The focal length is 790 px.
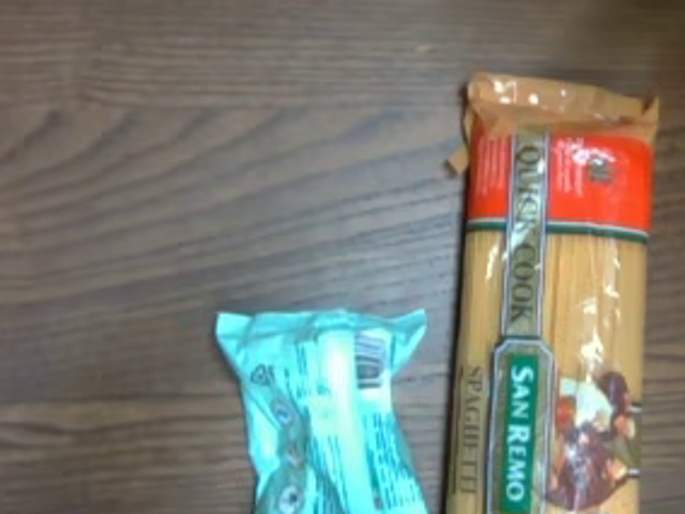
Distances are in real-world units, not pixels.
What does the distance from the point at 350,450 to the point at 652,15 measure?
269 mm

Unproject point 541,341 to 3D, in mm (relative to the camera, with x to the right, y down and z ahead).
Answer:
(85, 36, 326)

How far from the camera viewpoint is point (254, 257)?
1.166 feet

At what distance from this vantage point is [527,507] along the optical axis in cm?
30.9

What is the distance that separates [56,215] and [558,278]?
21.2 centimetres

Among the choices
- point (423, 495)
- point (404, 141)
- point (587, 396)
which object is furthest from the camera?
point (404, 141)

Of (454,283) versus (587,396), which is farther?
(454,283)

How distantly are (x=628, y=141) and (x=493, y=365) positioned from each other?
0.120 m

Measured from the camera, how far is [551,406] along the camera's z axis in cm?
31.8

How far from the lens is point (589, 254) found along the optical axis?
13.05 inches

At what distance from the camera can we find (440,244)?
0.362m

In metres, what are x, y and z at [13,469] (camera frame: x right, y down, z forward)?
(-0.128, 0.085, 0.335)

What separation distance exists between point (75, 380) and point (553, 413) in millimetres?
196

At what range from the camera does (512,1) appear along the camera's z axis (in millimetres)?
386

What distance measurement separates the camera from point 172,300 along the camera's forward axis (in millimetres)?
350

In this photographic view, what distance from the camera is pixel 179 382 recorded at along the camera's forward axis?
1.129 feet

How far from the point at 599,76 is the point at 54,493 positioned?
12.19 inches

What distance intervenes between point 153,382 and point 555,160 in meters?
0.197

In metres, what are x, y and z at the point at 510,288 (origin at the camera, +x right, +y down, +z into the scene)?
(0.073, 0.014, 0.335)

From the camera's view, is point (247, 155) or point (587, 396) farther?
point (247, 155)

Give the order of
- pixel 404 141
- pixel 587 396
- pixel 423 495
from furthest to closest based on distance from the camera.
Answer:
pixel 404 141 > pixel 423 495 > pixel 587 396

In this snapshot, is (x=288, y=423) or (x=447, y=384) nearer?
(x=288, y=423)

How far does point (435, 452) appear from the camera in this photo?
34.6 centimetres
